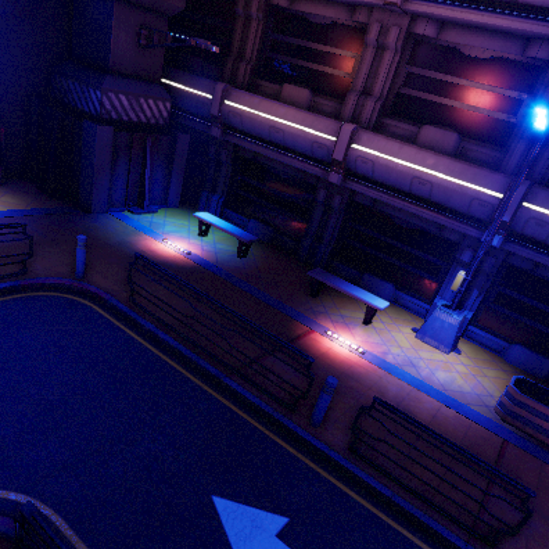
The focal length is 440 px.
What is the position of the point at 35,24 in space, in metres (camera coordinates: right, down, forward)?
(-7.73, -7.94, 15.19)

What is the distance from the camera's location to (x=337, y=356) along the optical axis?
10.6 m

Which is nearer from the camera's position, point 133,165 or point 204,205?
point 133,165

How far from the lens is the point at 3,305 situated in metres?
9.25

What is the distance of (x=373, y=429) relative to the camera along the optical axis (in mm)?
8431

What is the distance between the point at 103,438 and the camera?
21.9ft

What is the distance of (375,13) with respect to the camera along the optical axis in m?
13.6

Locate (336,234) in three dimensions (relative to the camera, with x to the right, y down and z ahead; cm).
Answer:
(208, -126, 1548)

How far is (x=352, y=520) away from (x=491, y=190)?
902 centimetres

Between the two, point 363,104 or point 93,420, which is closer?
point 93,420

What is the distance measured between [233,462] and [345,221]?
10230 mm

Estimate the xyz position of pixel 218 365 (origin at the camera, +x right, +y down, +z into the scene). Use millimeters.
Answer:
(-1171, 1911, 9004)

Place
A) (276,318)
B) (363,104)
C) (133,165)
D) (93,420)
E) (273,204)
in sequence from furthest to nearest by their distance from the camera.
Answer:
(273,204)
(133,165)
(363,104)
(276,318)
(93,420)

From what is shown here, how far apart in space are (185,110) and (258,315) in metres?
9.93

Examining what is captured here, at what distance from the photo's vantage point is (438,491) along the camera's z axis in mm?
6845

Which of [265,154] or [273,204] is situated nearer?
[265,154]

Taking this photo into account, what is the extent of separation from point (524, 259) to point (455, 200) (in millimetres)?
2537

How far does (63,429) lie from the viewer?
262 inches

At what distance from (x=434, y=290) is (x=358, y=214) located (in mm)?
3534

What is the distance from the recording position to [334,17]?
14608 mm

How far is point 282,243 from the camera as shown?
16.9 m

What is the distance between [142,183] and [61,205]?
2.81 metres

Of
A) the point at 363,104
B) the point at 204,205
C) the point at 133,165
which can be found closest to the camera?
the point at 363,104
